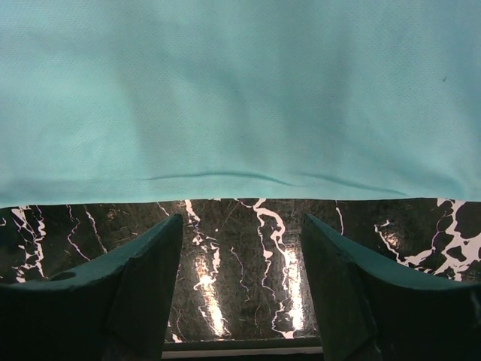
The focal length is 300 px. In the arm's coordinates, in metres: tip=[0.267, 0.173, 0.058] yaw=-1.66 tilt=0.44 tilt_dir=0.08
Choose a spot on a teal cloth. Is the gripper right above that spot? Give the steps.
Teal cloth: pixel (139, 101)
Spot straight below the gripper: (246, 182)
Gap right in the picture ≈ -0.062 m
Gap up in the picture ≈ 0.053 m
Picture right, in the arm's axes = (cos(yaw), sin(yaw)) = (cos(-1.66), sin(-1.66)) = (-0.089, -0.996)
Picture up, in the arm's axes = (-sin(yaw), cos(yaw)) = (0.996, -0.089)
Move = gap right × picture right + gap up × picture up = -0.062 × (-0.089, -0.996) + 0.053 × (0.996, -0.089) = (0.058, 0.057) m
New position = tip + move = (0.267, 0.173) + (0.058, 0.057) = (0.325, 0.230) m
Length of the move = √(0.058² + 0.057²) = 0.081 m
Lined up (within 0.02 m)? 0.081 ≥ 0.02, so no
